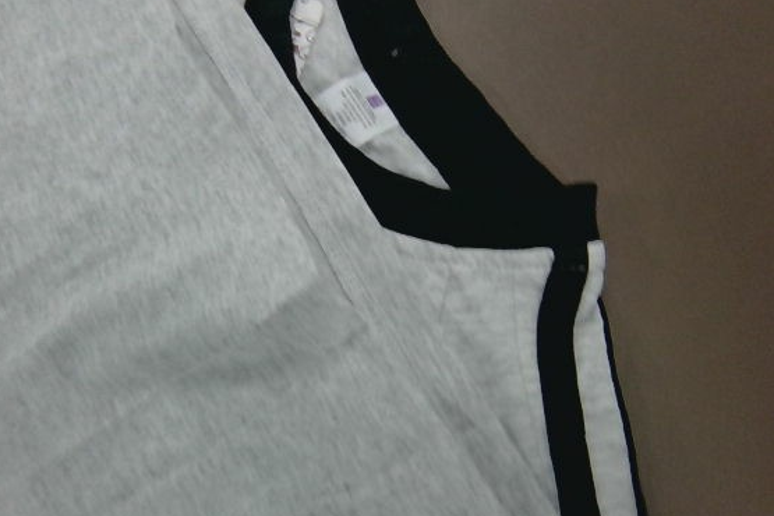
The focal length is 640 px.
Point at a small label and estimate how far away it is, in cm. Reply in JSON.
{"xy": [350, 103], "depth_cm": 23.7}
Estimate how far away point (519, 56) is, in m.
0.233
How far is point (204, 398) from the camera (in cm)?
22.2
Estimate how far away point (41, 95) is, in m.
0.255
